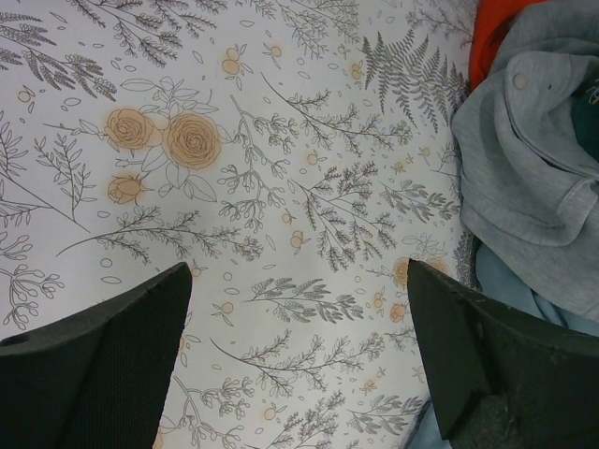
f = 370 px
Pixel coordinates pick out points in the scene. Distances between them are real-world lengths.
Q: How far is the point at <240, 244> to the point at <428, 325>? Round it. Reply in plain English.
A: Between the point at <240, 244> and the point at <428, 325>, the distance is 0.18 m.
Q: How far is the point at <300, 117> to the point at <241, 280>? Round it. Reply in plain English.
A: Between the point at <300, 117> and the point at <241, 280>, the distance is 0.14 m.
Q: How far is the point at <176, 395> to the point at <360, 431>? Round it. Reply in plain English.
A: Between the point at <176, 395> and the point at <360, 431>, the distance is 0.17 m.
